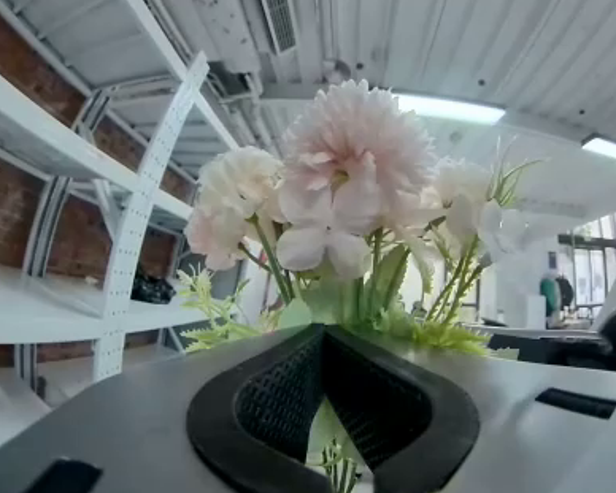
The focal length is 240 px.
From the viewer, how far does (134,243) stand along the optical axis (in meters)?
0.632

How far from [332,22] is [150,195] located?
156.4 centimetres

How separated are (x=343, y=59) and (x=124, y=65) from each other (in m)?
1.503

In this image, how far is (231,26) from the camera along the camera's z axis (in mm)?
1001

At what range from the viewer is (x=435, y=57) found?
4.152 ft

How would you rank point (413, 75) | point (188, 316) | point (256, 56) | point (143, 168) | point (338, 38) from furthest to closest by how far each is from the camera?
point (413, 75) → point (256, 56) → point (338, 38) → point (188, 316) → point (143, 168)

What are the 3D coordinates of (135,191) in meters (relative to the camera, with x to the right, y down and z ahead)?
(-0.495, -0.144, 0.595)

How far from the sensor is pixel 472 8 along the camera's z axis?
32.40 inches

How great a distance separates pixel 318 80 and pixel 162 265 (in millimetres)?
1917

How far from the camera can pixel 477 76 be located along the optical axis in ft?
4.297

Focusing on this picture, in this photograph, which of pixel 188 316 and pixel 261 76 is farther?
pixel 261 76

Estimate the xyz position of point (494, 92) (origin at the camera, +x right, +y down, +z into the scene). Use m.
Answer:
(1.535, -1.210, 1.391)

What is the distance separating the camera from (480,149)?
2.209 metres

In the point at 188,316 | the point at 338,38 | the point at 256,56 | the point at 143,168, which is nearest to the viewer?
the point at 143,168

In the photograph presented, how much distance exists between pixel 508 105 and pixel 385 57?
3.951 ft

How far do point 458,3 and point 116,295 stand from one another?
83.77 inches

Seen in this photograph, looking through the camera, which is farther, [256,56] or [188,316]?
[256,56]

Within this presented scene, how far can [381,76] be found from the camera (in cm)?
156.4

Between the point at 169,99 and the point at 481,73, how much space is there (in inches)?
82.00

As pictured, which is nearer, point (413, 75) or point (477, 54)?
point (477, 54)

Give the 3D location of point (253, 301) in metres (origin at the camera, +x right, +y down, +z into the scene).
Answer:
(-0.404, 0.416, 1.771)

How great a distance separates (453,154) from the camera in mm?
2425

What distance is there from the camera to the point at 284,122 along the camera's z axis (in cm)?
237.2
